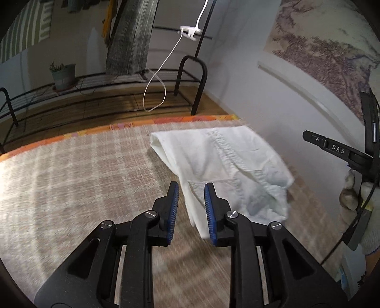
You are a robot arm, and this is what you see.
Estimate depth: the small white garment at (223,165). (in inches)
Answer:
Roughly 10.2 in.
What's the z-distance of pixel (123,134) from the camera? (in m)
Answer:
Maybe 0.275 m.
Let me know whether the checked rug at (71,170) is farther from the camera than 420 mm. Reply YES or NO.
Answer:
NO
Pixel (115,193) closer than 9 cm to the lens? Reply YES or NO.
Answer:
NO
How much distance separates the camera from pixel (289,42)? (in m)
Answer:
Looks like 0.535 m.
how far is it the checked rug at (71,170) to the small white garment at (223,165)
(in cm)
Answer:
Around 27.0 cm, point to point.
